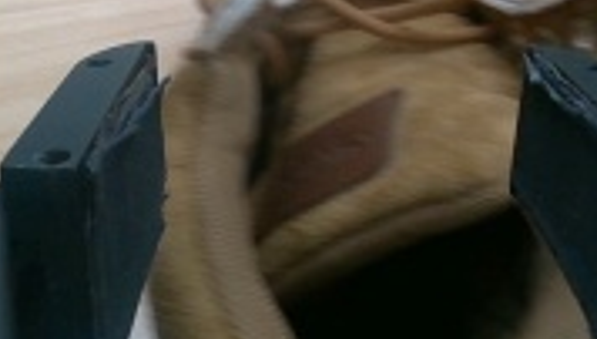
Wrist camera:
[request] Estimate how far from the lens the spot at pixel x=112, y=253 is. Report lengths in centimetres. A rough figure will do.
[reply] 9 cm
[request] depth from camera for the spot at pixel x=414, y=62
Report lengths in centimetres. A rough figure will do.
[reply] 19 cm
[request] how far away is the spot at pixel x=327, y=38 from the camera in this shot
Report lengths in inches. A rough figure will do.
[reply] 8 in
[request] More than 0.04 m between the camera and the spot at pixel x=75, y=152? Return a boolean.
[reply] True
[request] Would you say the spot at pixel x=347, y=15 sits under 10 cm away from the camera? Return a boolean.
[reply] False
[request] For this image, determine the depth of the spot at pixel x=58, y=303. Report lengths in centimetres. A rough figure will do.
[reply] 8 cm
